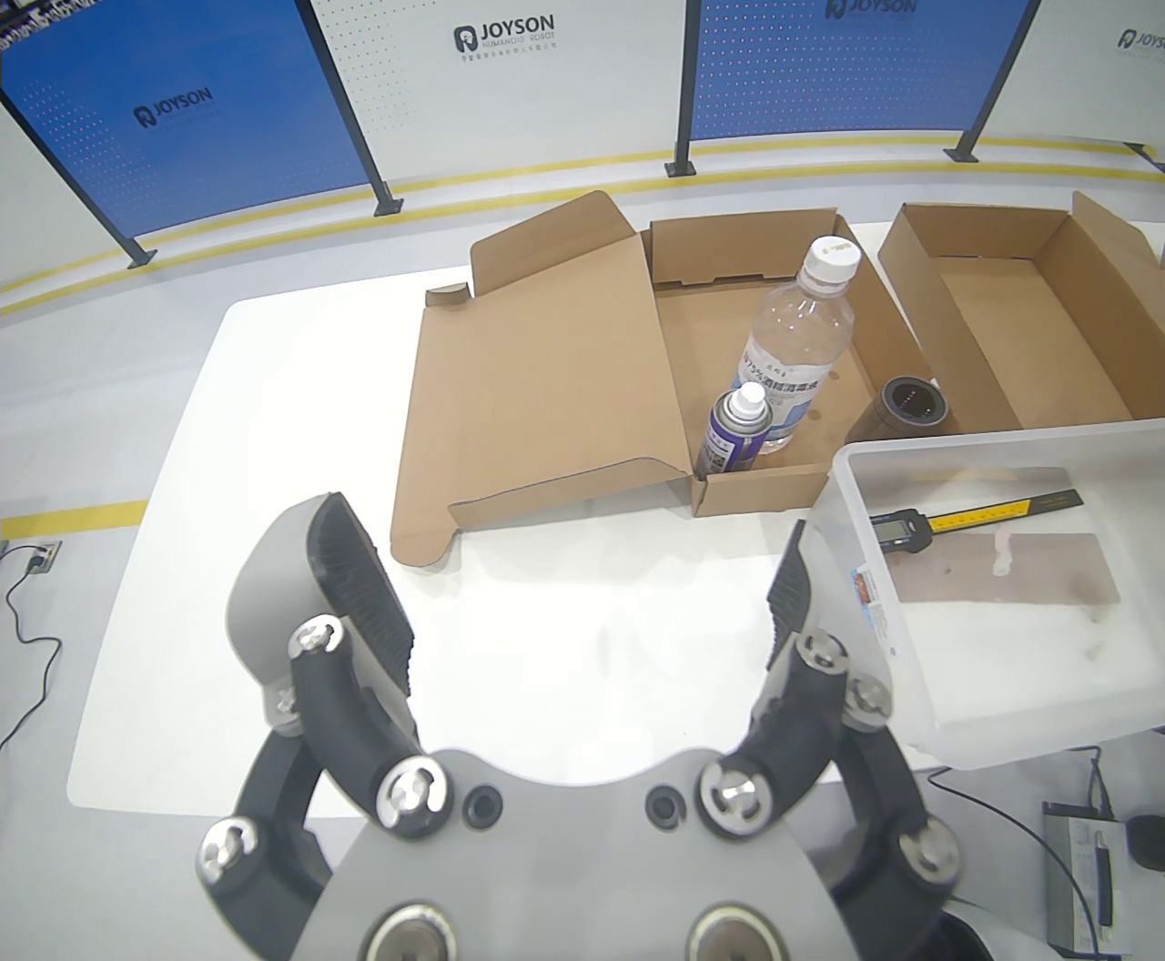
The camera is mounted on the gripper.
Ignore everything else; how wide is the small spray can?
[1] 2.7 cm
[2] 4.0 cm
Answer:
2
What distance separates the small spray can from the camera?
[1] 65.6 cm
[2] 6.5 cm
[3] 14.0 cm
[4] 30.4 cm
Answer:
4
